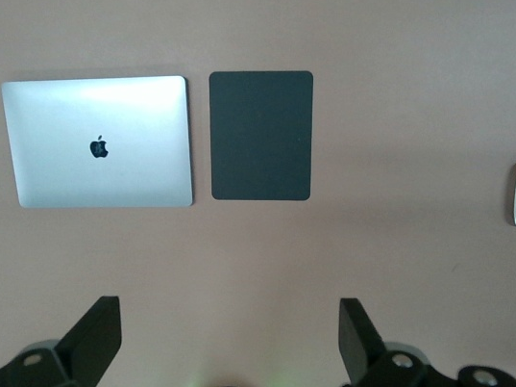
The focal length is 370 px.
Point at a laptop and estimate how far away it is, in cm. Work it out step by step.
Pixel: (97, 142)
Endpoints: (10, 147), (188, 140)
Size in the image = √((188 - 10)² + (147 - 140)²) = 178 px
Actual size ≈ 30.5 cm
Depth = focal length · actual size / size in the image = 370 · 30.5 / 178 = 63.4 cm
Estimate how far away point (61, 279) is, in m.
0.67
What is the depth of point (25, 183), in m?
0.64
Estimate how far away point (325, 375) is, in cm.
69.1
